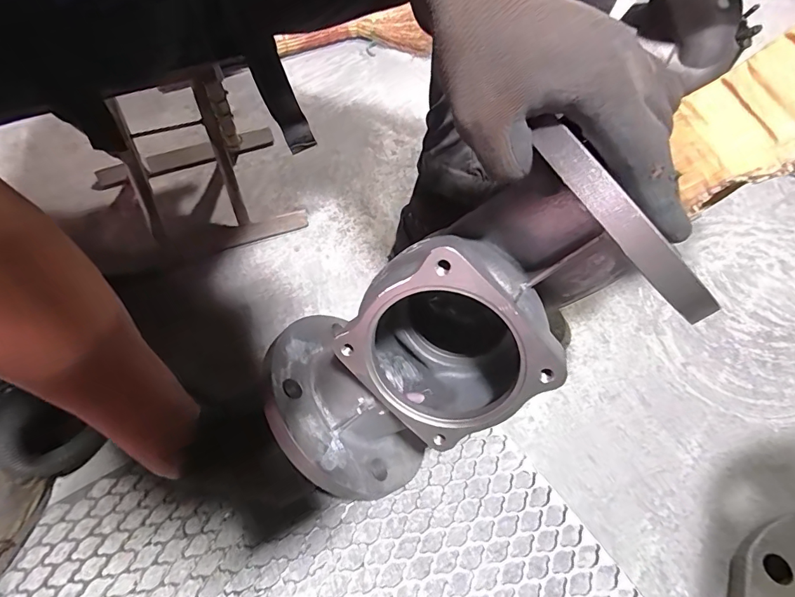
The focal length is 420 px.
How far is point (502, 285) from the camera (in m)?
0.25
